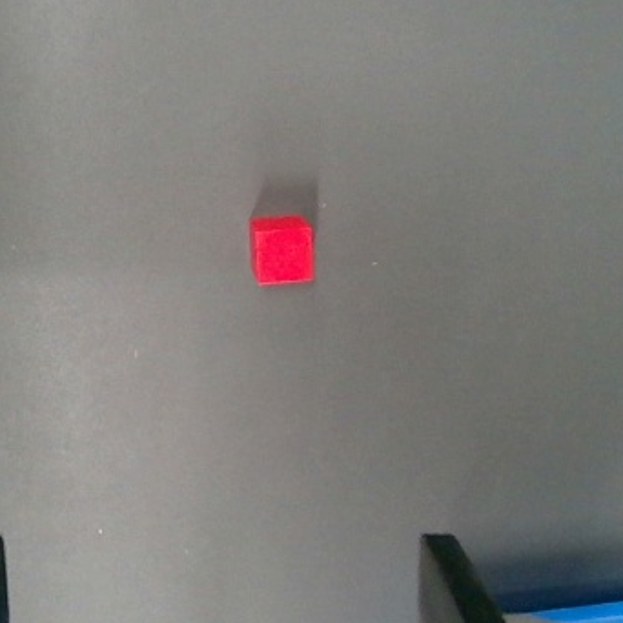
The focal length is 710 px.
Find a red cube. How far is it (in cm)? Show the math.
Pixel: (279, 241)
Edge pixels: (279, 218), (284, 283)
Size in pixels = sqrt((284 - 279)^2 + (283 - 218)^2) = 65 px
Physical size ≈ 4.1 cm
Depth = focal length * physical size / size in pixels = 710 * 4.1 / 65 = 44.8 cm
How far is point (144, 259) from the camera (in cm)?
46.9
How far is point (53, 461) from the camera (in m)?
0.52
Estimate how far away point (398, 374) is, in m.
0.53
